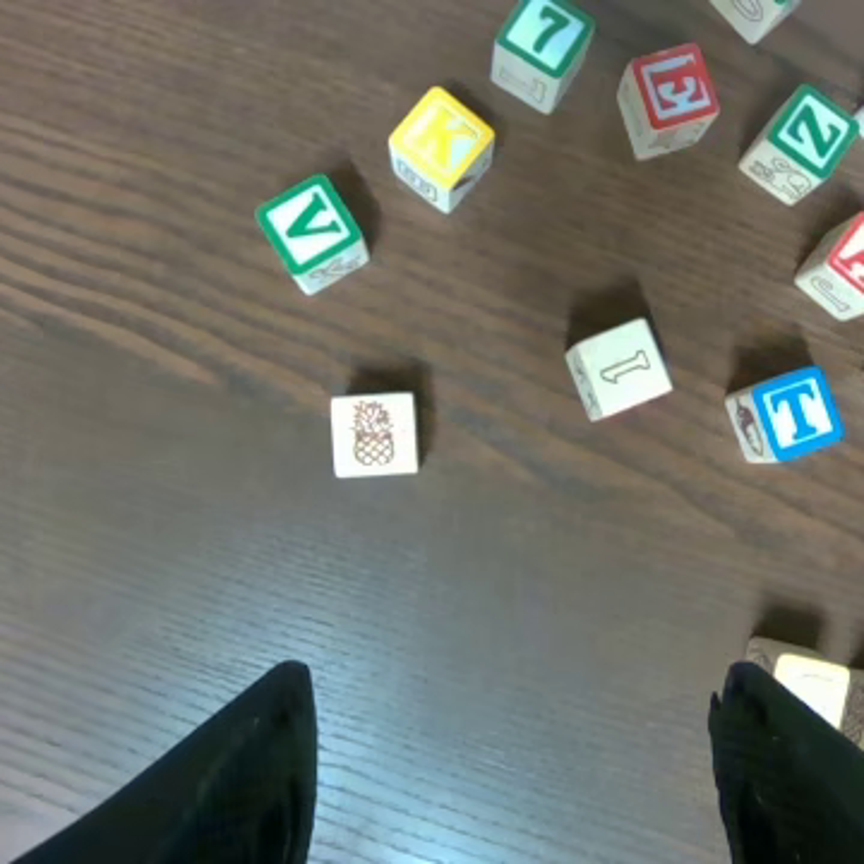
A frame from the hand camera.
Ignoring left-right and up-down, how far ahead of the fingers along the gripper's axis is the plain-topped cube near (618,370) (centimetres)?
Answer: 20.6 centimetres
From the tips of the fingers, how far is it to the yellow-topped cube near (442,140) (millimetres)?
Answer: 249 millimetres
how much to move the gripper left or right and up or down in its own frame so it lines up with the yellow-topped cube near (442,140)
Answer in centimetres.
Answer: left by 2.5 centimetres; up by 4.2 centimetres
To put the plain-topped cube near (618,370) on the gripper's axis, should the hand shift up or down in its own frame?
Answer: down
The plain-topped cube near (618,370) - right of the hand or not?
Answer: yes
